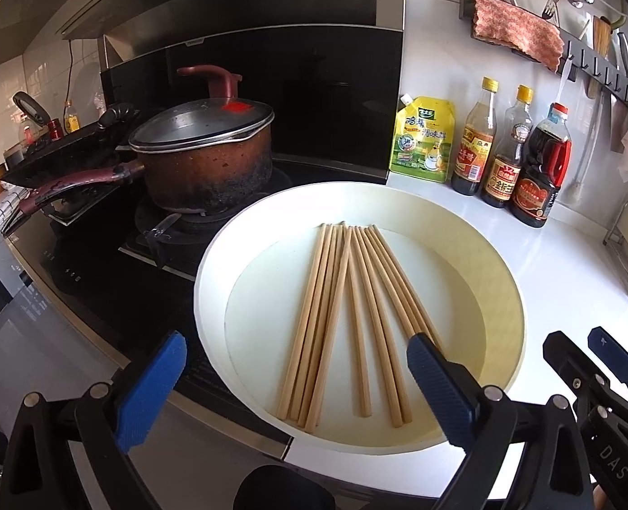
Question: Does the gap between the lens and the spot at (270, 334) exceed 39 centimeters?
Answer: Nope

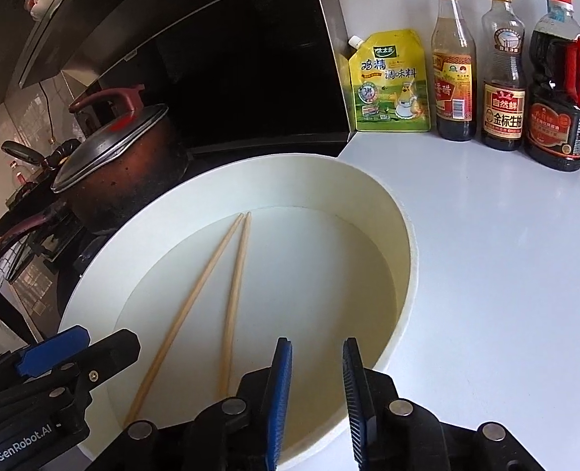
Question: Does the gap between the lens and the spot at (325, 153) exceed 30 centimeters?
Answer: Yep

